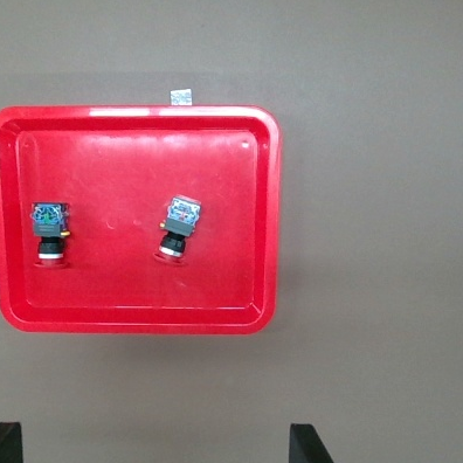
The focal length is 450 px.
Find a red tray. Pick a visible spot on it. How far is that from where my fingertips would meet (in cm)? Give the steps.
Where the fingertips would meet: pixel (157, 433), depth ≈ 16.4 cm
Red tray: pixel (116, 163), depth ≈ 53.4 cm
Forward = object depth - fingertip depth = 53.4 - 16.4 = 37.0 cm
Right of the fingertips ≈ -7.2 cm
Down from the fingertips ≈ -17.9 cm
Total distance = √(forward² + right² + down²) = √(37.0² + (-7.2)² + (-17.9)²) = 41.7 cm
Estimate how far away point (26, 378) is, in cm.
58.8
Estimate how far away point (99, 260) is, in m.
0.556
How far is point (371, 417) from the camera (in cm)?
58.8
